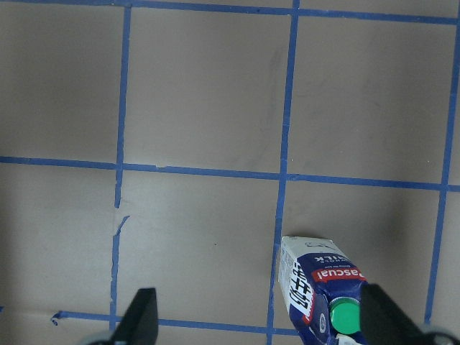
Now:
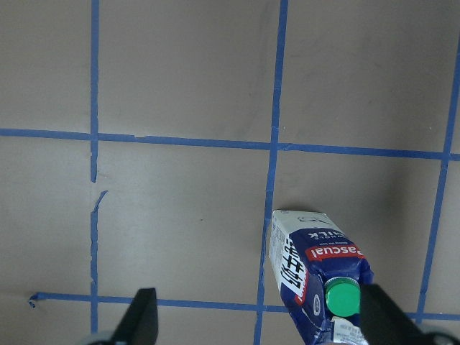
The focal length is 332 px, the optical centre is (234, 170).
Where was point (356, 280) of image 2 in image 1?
[358, 300]
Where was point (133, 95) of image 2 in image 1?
[156, 129]
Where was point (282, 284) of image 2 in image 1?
[291, 305]
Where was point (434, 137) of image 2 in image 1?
[432, 169]
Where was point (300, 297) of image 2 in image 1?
[307, 317]
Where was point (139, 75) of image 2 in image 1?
[161, 112]
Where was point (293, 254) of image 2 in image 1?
[301, 276]
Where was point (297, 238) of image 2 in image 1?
[304, 262]
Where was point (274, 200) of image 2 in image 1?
[283, 227]
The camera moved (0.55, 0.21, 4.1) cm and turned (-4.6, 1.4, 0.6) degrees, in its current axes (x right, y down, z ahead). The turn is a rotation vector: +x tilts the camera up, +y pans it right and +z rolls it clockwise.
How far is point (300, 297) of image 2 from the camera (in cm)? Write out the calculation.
Match in image 1: (307, 317)
Lens distortion: small
With the camera's turn undone = (307, 317) rotated by (4.6, -1.4, -0.6) degrees = (298, 285)
Disparity in y = 285 - 297 = -12 px
Pixels from centre = 285 - 170 = 115 px
Depth = (focal length * move down - pixels from centre * move ahead) / disparity = (332 * 0.21 - 115 * 4.1) / (-12) = (69.72 - 471.5) / (-12) = -401.78 / (-12) = 33.5 cm
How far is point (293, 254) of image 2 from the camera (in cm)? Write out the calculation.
Match in image 1: (301, 276)
Lens distortion: small
With the camera's turn undone = (301, 276) rotated by (4.6, -1.4, -0.6) degrees = (292, 246)
Disparity in y = 246 - 254 = -8 px, too small to triangulate
Depth ~ 35.1 cm
